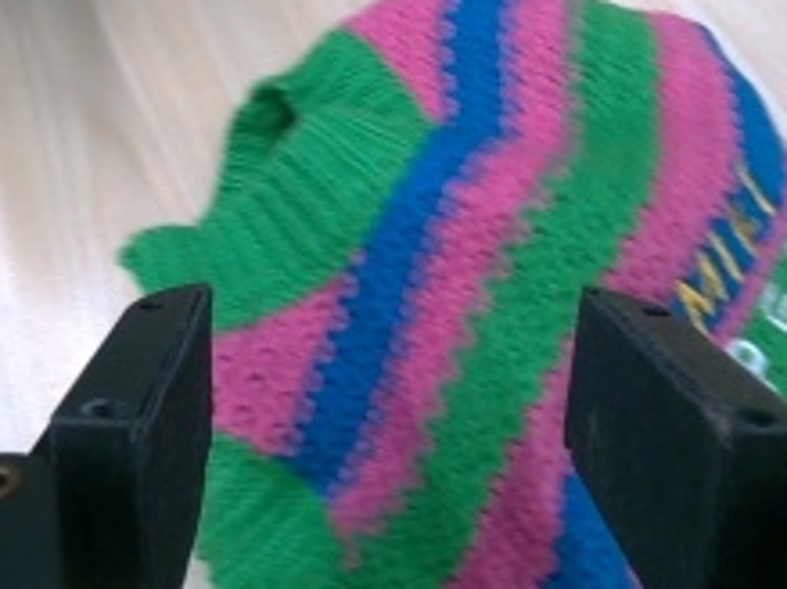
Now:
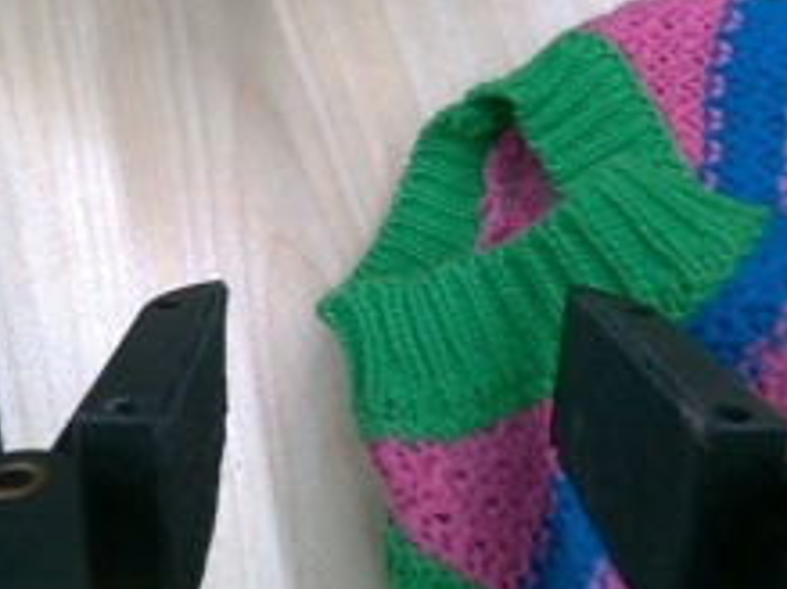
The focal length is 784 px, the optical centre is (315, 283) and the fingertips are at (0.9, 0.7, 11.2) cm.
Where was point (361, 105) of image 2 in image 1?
[190, 122]
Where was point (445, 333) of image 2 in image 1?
[214, 261]
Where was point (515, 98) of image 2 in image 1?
[285, 88]
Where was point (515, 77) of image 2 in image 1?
[286, 72]
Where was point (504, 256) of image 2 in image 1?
[250, 194]
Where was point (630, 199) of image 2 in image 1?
[331, 133]
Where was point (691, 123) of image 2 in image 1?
[431, 87]
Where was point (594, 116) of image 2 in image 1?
[352, 93]
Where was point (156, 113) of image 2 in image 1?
[25, 153]
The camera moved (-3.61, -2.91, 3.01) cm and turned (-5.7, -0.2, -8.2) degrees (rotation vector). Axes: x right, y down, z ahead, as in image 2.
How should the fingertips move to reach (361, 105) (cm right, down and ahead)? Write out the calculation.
In image 1: (190, 122)
Lens distortion: small
With the camera's turn undone = (190, 122) rotated by (5.7, 0.2, 8.2) degrees = (220, 22)
Disparity in x = 220 - 361 = -141 px
Pixels from centre = 220 - 315 = -95 px
Depth = (focal length · move right - pixels from centre · move ahead) / disparity = (784 · (-3.61) - (-95) · 3.01) / (-141) = (-2830.24 - (-285.95)) / (-141) = -2544.29 / (-141) = 18.0 cm
Right of the camera = (x - centre x) · depth / focal length = (361 - 315) · 18.0 / 784 = 1.1 cm
Down from the camera = (y - centre y) · depth / focal length = (105 - 283) · 18.0 / 784 = -4.1 cm
From the fingertips = (right, down, depth) - fingertips = (1.1, -4.1, 18.0) - (0.9, 0.7, 11.2) = (0.2, -4.8, 6.8) cm
Between the fingers? no
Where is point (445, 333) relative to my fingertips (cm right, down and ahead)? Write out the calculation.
In image 1: (214, 261)
Lens distortion: small
With the camera's turn undone = (214, 261) rotated by (5.7, 0.2, 8.2) degrees = (226, 169)
Disparity in x = 226 - 445 = -219 px
Pixels from centre = 226 - 315 = -89 px
Depth = (focal length · move right - pixels from centre · move ahead) / disparity = (784 · (-3.61) - (-89) · 3.01) / (-219) = (-2830.24 - (-267.89)) / (-219) = -2562.35 / (-219) = 11.7 cm
Right of the camera = (x - centre x) · depth / focal length = (445 - 315) · 11.7 / 784 = 1.9 cm
Down from the camera = (y - centre y) · depth / focal length = (333 - 283) · 11.7 / 784 = 0.7 cm
From the fingertips = (right, down, depth) - fingertips = (1.9, 0.7, 11.7) - (0.9, 0.7, 11.2) = (1.0, 0.0, 0.5) cm
Between the fingers? yes
